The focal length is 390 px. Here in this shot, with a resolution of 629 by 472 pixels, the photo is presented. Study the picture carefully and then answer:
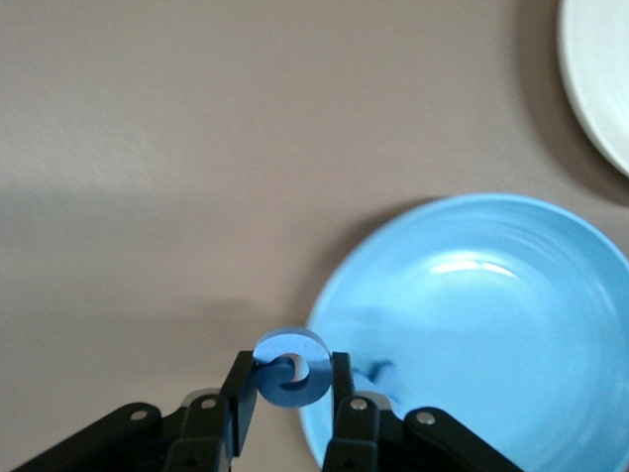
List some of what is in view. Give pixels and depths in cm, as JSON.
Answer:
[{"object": "round blue letter", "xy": [291, 366], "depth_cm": 14.6}]

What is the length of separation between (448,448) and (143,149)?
199 mm

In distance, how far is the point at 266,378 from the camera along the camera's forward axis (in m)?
0.145

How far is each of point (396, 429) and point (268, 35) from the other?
0.198 metres

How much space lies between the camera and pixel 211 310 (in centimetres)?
22.0

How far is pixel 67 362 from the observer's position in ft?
0.714

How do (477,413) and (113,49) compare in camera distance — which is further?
(477,413)

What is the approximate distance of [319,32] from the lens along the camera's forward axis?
210 mm

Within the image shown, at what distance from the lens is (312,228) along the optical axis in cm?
21.9

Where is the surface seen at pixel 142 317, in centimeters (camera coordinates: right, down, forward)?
(-9.8, 4.7, 21.8)

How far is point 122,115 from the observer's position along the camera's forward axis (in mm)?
208

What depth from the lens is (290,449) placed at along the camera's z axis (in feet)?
0.754

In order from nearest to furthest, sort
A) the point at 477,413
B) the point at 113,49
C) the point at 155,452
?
the point at 155,452, the point at 113,49, the point at 477,413

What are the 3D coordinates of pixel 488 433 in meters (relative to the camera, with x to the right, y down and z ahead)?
(0.107, 0.122, 0.232)

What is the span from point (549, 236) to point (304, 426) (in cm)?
17.3

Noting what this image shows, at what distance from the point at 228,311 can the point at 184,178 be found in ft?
0.258

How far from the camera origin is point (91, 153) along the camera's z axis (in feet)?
0.685

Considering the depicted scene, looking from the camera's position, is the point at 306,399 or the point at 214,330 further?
the point at 214,330
